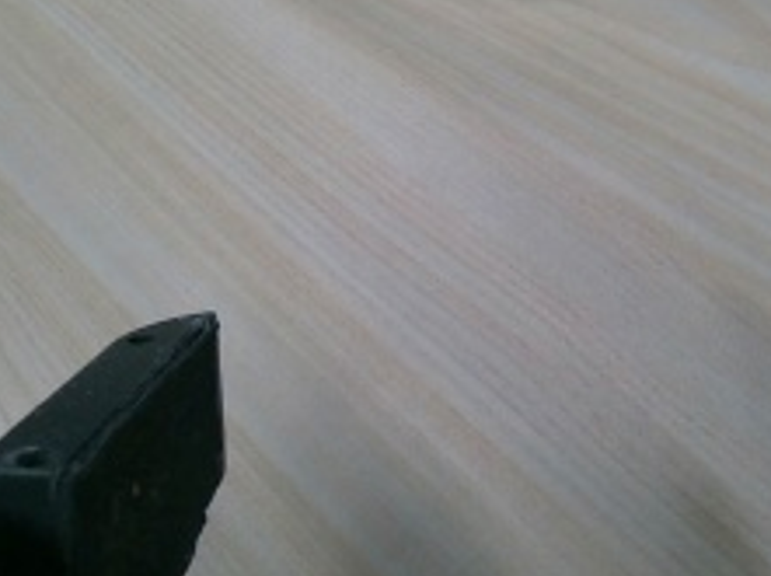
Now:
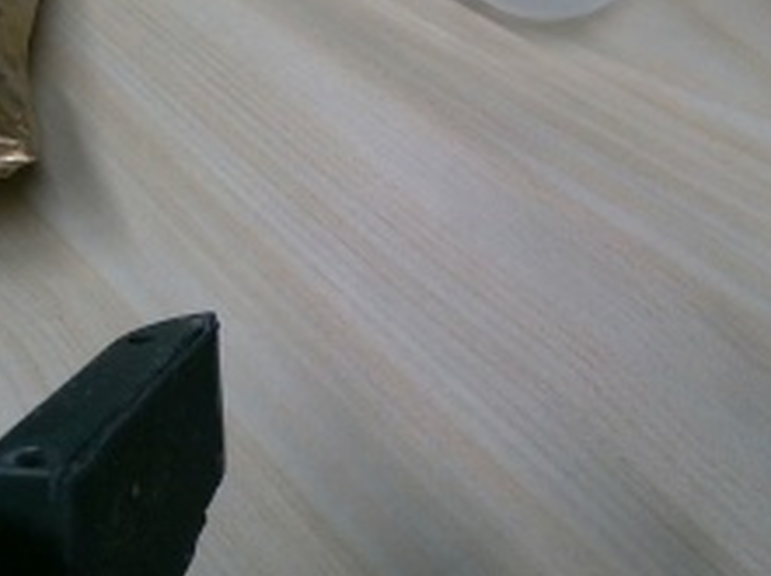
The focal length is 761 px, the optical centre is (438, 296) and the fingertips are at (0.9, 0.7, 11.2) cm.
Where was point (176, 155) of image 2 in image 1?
[137, 114]
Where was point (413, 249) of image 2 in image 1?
[381, 205]
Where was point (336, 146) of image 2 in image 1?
[302, 102]
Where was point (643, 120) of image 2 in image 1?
[618, 70]
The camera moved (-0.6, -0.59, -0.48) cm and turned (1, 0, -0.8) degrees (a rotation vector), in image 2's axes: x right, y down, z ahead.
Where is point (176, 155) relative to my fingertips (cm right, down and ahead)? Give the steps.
Same point in image 1: (137, 114)
Lens distortion: small
With the camera's turn undone = (137, 114) rotated by (-1, 0, 0.8) degrees = (141, 124)
Shift in x = 141 - 176 = -35 px
Pixels from centre = 141 - 438 = -297 px
Depth = (focal length * move right - pixels from centre * move ahead) / shift = (761 * (-0.6) - (-297) * (-0.48)) / (-35) = (-456.6 - 142.56) / (-35) = -599.16 / (-35) = 17.1 cm
Right of the camera = (x - centre x) * depth / focal length = (176 - 438) * 17.1 / 761 = -5.9 cm
Down from the camera = (y - centre y) * depth / focal length = (155 - 296) * 17.1 / 761 = -3.2 cm
From the fingertips = (right, down, depth) - fingertips = (-5.9, -3.2, 17.1) - (0.9, 0.7, 11.2) = (-6.8, -3.9, 5.9) cm
Between the fingers? no
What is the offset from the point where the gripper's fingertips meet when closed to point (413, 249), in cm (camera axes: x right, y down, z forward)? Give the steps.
Same point in image 1: (381, 205)
Lens distortion: small
With the camera's turn undone = (381, 205) rotated by (-1, 0, 0.8) degrees = (382, 218)
Shift in x = 382 - 413 = -31 px
Pixels from centre = 382 - 438 = -56 px
Depth = (focal length * move right - pixels from centre * move ahead) / shift = (761 * (-0.6) - (-56) * (-0.48)) / (-31) = (-456.6 - 26.88) / (-31) = -483.48 / (-31) = 15.6 cm
Right of the camera = (x - centre x) * depth / focal length = (413 - 438) * 15.6 / 761 = -0.5 cm
Down from the camera = (y - centre y) * depth / focal length = (249 - 296) * 15.6 / 761 = -1.0 cm
From the fingertips = (right, down, depth) - fingertips = (-0.5, -1.0, 15.6) - (0.9, 0.7, 11.2) = (-1.4, -1.7, 4.4) cm
Between the fingers? no
